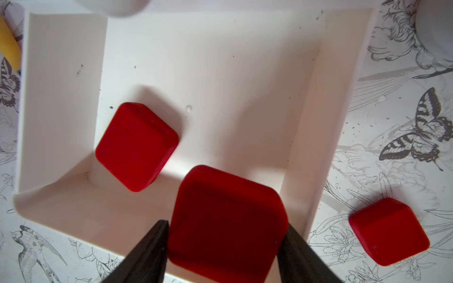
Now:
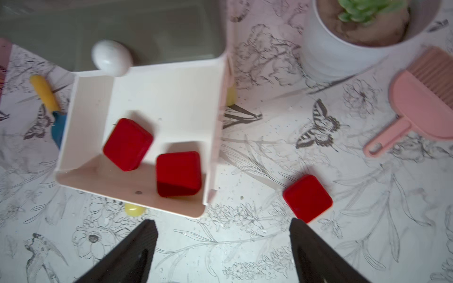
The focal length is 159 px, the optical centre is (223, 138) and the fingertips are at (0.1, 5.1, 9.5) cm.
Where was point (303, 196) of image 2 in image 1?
[387, 230]
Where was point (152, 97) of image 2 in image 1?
[177, 65]
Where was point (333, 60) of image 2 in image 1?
out of view
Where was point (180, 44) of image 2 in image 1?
out of view
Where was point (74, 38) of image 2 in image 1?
out of view
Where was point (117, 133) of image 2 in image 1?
[117, 128]
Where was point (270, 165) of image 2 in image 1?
[336, 178]
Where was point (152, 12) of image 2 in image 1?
out of view
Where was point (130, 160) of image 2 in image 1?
[142, 177]
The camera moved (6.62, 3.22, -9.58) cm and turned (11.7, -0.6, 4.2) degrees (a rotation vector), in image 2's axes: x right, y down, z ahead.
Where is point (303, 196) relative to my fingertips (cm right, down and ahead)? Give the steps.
In image 1: (387, 230)
Lens distortion: small
With the camera's turn undone = (387, 230) rotated by (-11.7, 0.6, -4.2) degrees = (424, 266)
Shift in x = 424 − 303 = 121 px
Pixels from centre = 424 − 223 = 201 px
Depth = (focal length × move right − pixels from centre × move ahead) / shift = (159 × 6.62 − 201 × (-9.58)) / 121 = (1052.58 − (-1925.58)) / 121 = 2978.16 / 121 = 24.6 cm
Right of the camera ≈ 12.4 cm
Down from the camera ≈ 8.3 cm
Offset = (right, down, depth) − fingertips = (12.4, 8.3, 24.6) − (0.1, 5.1, 9.5) = (12.3, 3.2, 15.1) cm
Between the fingers? no
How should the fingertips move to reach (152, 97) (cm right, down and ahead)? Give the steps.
In image 1: (177, 65)
Lens distortion: small
With the camera's turn undone = (177, 65) rotated by (-11.7, 0.6, -4.2) degrees = (178, 105)
Shift in x = 178 − 152 = 26 px
Pixels from centre = 178 − 223 = -45 px
Depth = (focal length × move right − pixels from centre × move ahead) / shift = (159 × 6.62 − (-45) × (-9.58)) / 26 = (1052.58 − 431.1) / 26 = 621.48 / 26 = 23.9 cm
Right of the camera ≈ -10.5 cm
Down from the camera ≈ -5.8 cm
Offset = (right, down, depth) − fingertips = (-10.5, -5.8, 23.9) − (0.1, 5.1, 9.5) = (-10.6, -10.9, 14.4) cm
Between the fingers? no
